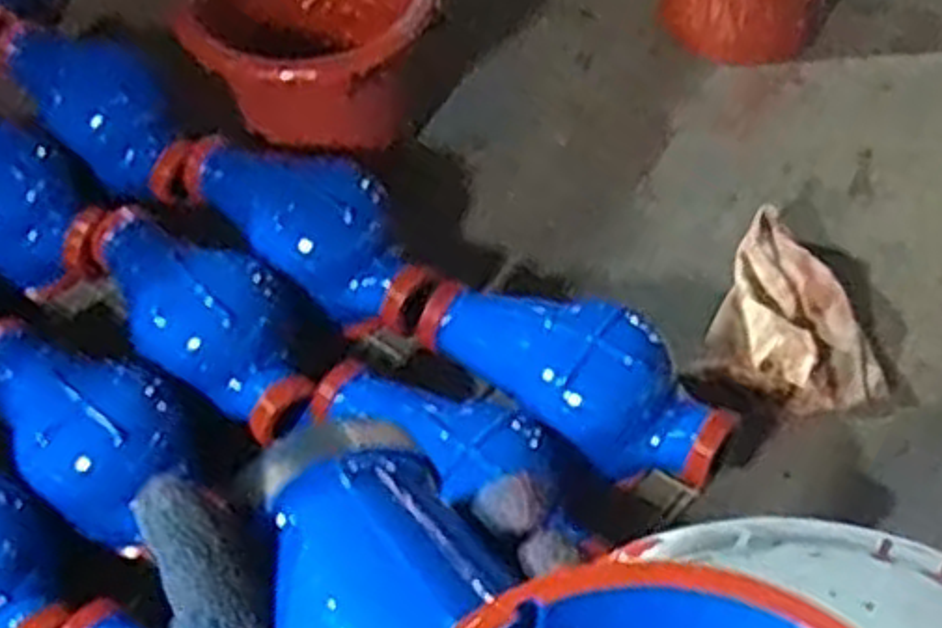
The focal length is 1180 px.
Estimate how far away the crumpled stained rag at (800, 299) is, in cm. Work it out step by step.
Opposite edges: (710, 320), (889, 395)
True size ~ 15.0 cm
Size in pixels = sqrt((889 - 710)**2 + (395 - 320)**2) = 194 px
Distance from the camera = focal length * true size / size in pixels = 1180 * 15.0 / 194 = 91.2 cm
